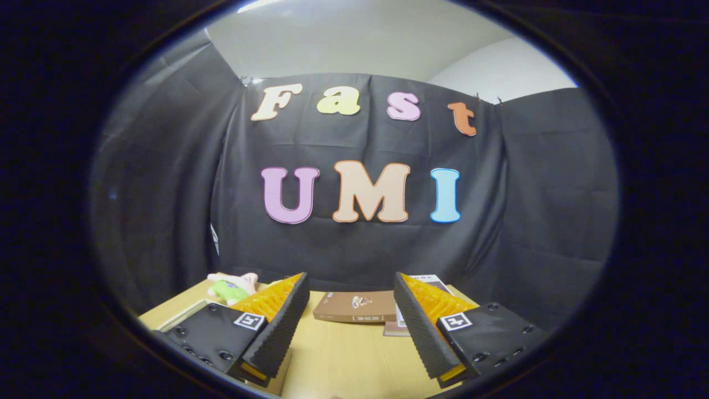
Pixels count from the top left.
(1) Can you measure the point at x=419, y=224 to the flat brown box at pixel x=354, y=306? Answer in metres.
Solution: 0.550 metres
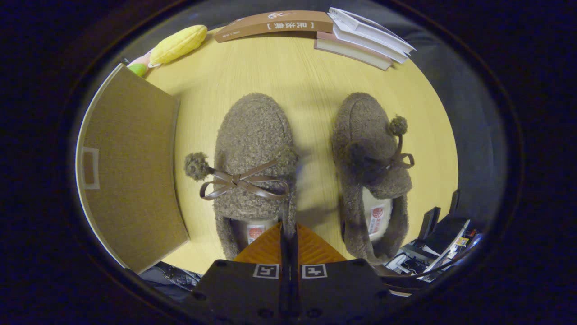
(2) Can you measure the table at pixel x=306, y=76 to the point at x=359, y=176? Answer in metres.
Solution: 0.192 metres
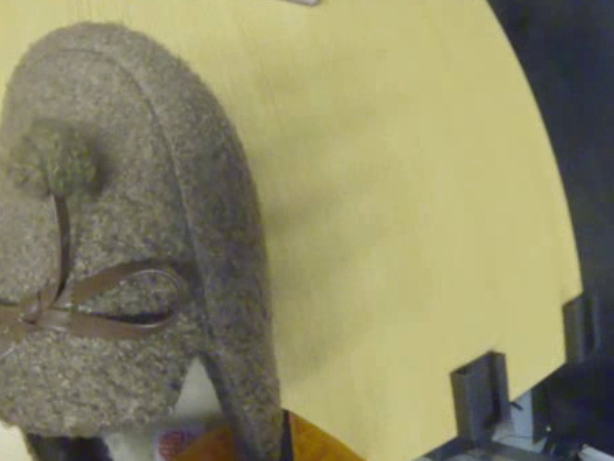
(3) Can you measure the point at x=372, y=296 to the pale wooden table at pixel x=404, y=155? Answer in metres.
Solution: 0.131 metres
